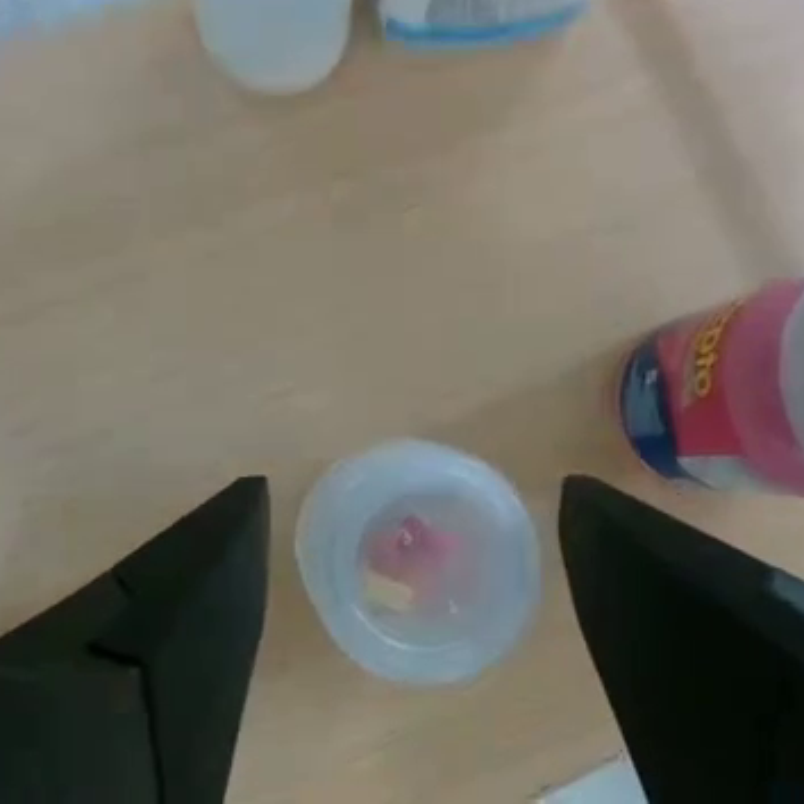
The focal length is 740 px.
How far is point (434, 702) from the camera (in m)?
0.153
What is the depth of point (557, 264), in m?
0.166
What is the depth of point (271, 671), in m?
0.152
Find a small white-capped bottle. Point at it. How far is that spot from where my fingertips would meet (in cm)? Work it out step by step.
Where the fingertips would meet: pixel (435, 515), depth ≈ 10.9 cm
Small white-capped bottle: pixel (273, 28), depth ≈ 13.9 cm
Ahead = object depth - fingertip depth = 13.9 - 10.9 = 3.0 cm
Right of the fingertips ≈ -2.8 cm
Down from the fingertips ≈ -8.7 cm
Distance = √(ahead² + right² + down²) = √(3.0² + (-2.8)² + (-8.7)²) = 9.6 cm
